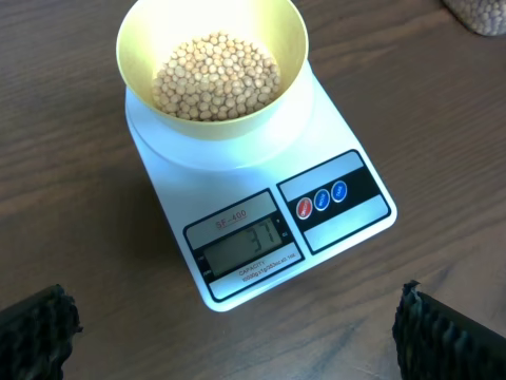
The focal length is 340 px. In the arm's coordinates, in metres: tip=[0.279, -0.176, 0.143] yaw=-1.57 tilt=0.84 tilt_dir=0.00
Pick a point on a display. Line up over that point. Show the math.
Display: pixel (247, 242)
Where the gripper would land: (235, 321)
Gap right in the image ≈ 0.007 m
Gap up in the image ≈ 0.051 m
Image right, in the arm's axes = (cos(yaw), sin(yaw)) = (cos(-1.57), sin(-1.57)) = (0.001, -1.000)
Image up, in the arm's axes = (-sin(yaw), cos(yaw)) = (1.000, 0.001)
Move = gap right × image right + gap up × image up = 0.007 × (0.001, -1.000) + 0.051 × (1.000, 0.001) = (0.051, -0.007) m
Target = tip + move = (0.279, -0.176) + (0.051, -0.007) = (0.330, -0.183) m
Length of the move = √(0.051² + (-0.007)²) = 0.051 m
Lined up to begin with (within 0.02 m)? 0.051 ≥ 0.02, so no
